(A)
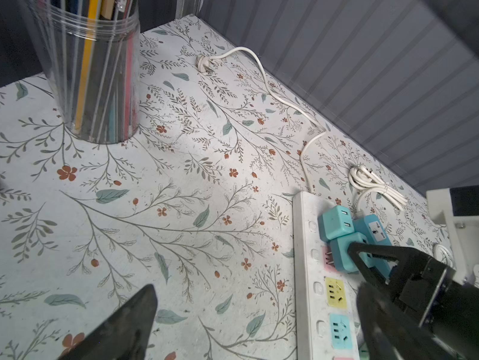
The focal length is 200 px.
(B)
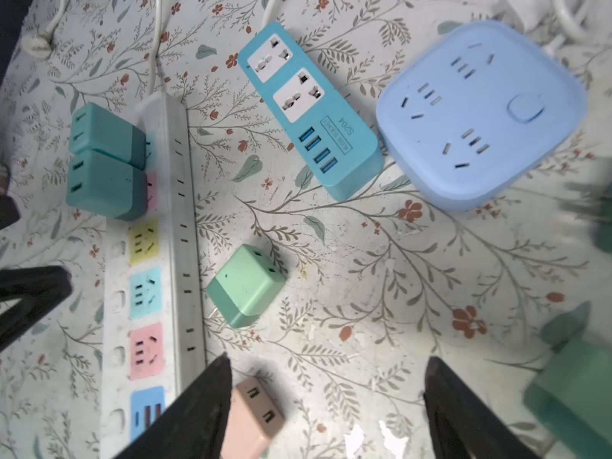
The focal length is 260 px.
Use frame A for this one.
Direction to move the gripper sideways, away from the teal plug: left.
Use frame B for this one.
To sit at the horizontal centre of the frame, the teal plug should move right.
